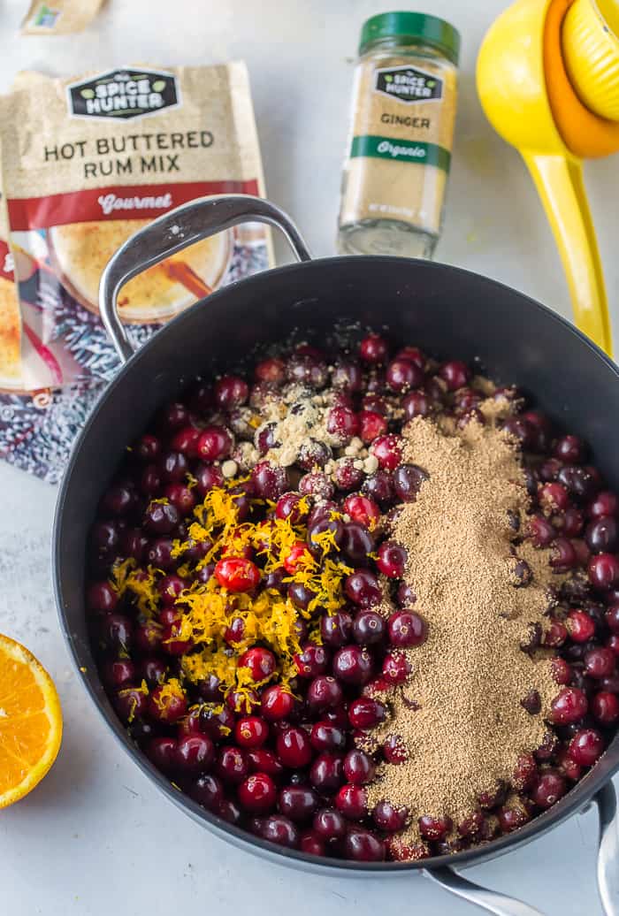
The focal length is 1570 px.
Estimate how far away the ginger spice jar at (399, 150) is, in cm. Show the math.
Endpoints: (416, 12), (386, 256)
Actual size ≈ 11.3 cm
Apparent size = sqrt((416 - 386)^2 + (256 - 12)^2) = 246 px
Distance = focal length * actual size / apparent size = 1570 * 11.3 / 246 = 72.1 cm
